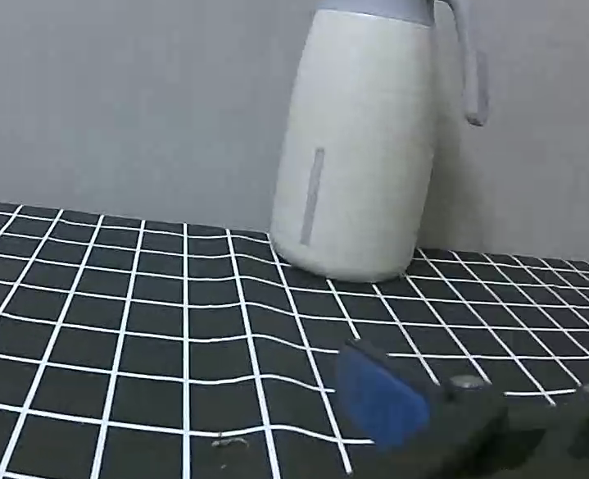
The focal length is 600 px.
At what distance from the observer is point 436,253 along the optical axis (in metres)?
0.611

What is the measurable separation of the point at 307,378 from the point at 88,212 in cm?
33.4

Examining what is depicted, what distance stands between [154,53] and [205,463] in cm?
40.9

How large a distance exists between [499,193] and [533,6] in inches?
8.00

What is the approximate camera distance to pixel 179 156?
579 mm

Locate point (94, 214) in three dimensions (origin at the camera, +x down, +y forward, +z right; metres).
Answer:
(-0.023, 0.549, -0.186)

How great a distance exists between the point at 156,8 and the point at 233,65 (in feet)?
0.301

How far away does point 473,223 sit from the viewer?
646 millimetres

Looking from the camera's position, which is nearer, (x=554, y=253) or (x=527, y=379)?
(x=527, y=379)

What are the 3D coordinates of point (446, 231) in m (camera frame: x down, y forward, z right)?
(-0.007, 0.644, 0.164)

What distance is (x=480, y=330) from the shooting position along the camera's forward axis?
0.451 meters

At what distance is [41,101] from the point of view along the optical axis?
0.543 metres

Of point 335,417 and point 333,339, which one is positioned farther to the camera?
point 333,339

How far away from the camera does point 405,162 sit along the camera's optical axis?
47.8 centimetres

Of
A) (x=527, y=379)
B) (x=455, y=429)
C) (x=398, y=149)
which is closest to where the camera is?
(x=455, y=429)

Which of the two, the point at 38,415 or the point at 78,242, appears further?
the point at 78,242

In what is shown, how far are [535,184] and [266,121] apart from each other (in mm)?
311

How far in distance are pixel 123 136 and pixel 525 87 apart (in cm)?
42.6

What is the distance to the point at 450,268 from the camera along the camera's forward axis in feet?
1.899

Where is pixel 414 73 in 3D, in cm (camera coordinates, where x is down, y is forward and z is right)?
(-12.6, 46.0, 9.8)

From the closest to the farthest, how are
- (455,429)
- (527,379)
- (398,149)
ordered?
1. (455,429)
2. (527,379)
3. (398,149)

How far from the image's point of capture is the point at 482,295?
0.522 meters

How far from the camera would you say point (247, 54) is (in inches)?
22.08
